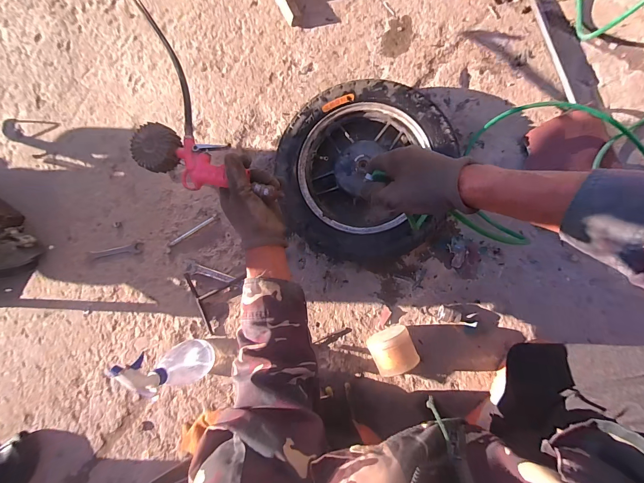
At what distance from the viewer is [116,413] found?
2.224 ft

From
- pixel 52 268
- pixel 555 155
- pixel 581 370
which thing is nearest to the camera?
pixel 581 370

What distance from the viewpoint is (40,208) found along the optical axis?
2.476 ft

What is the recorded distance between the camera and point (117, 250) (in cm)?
71.6

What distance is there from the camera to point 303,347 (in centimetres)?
40.1

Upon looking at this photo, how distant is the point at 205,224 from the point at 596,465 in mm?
700

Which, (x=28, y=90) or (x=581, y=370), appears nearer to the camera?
(x=581, y=370)

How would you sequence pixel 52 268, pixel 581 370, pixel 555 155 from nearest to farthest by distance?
pixel 581 370 < pixel 555 155 < pixel 52 268

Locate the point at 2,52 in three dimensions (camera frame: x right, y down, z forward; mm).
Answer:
(-882, -521, 805)

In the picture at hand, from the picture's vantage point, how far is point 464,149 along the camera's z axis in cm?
59.2

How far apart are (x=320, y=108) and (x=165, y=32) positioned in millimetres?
489

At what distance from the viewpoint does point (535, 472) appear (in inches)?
7.73

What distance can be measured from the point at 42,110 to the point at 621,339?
1.427m

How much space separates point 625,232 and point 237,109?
0.718m

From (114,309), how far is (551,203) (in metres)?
0.864

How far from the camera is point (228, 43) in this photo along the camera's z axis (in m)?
0.718

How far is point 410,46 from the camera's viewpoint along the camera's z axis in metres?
0.650

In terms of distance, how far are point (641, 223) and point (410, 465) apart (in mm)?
256

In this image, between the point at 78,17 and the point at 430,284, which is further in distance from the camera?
the point at 78,17

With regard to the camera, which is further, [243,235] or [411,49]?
[411,49]

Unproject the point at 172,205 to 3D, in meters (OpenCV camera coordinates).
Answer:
(-0.366, -0.088, 0.716)

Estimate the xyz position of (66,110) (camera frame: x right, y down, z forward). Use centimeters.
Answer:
(-68.4, -35.2, 78.1)

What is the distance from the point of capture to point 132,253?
0.706 metres
